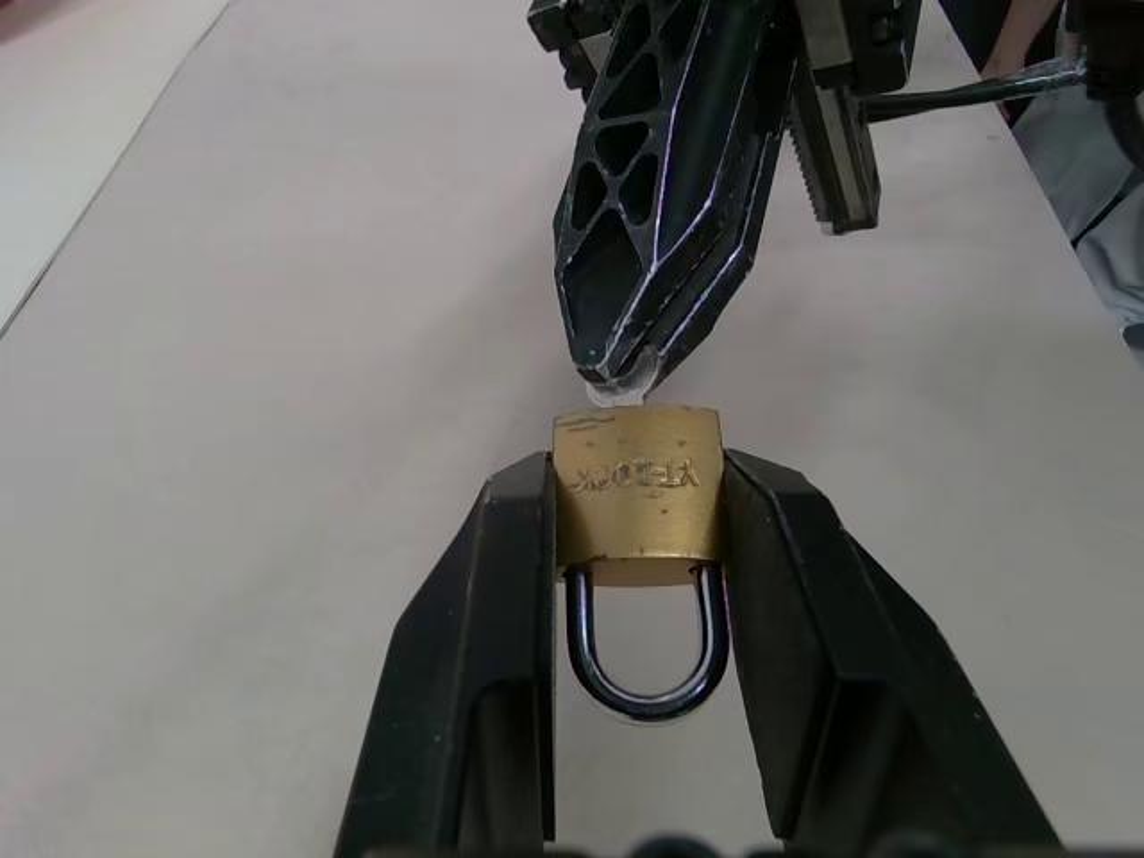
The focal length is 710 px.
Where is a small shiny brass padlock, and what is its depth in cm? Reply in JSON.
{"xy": [637, 469], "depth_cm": 8.7}
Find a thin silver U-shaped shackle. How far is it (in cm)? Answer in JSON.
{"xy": [640, 706], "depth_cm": 8.2}
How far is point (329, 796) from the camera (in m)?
0.15
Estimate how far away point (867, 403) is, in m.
0.22
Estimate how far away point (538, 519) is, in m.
0.08
